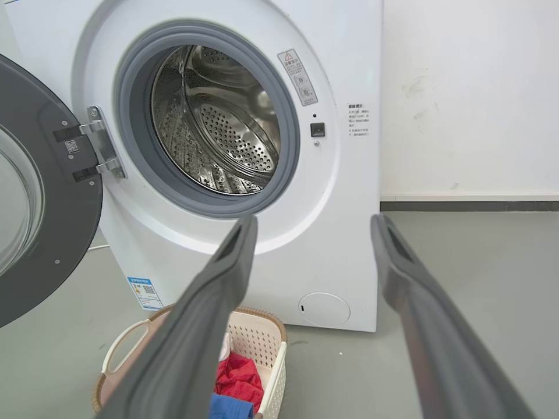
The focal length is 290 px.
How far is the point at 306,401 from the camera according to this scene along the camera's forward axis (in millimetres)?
560

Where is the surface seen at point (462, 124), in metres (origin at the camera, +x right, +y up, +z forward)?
(0.610, 0.284, 0.896)

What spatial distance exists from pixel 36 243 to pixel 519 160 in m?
1.307

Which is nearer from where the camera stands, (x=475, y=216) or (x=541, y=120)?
(x=541, y=120)

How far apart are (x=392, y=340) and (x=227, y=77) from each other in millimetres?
800

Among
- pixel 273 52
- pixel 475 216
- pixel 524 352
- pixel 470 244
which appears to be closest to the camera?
pixel 273 52

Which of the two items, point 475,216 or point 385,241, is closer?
point 385,241

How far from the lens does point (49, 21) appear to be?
1.541 ft

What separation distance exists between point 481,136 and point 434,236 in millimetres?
374

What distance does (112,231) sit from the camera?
680 millimetres

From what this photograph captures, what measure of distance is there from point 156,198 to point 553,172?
1225 mm

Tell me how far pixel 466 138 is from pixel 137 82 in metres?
0.965

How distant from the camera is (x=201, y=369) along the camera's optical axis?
66 mm

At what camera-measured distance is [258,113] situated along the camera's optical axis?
2.810 feet

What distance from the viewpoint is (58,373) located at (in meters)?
0.714

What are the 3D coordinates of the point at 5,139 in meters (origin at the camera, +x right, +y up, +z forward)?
(-0.411, 0.105, 0.455)

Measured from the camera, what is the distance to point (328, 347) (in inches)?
25.63

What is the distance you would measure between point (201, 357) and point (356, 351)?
658 mm

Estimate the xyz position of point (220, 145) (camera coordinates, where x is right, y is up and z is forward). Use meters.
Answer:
(-0.172, 0.189, 0.870)

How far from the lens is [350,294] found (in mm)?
585

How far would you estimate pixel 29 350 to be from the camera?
0.795m

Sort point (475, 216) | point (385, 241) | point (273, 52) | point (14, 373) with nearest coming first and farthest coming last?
point (385, 241), point (273, 52), point (14, 373), point (475, 216)

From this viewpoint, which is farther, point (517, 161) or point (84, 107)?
point (517, 161)
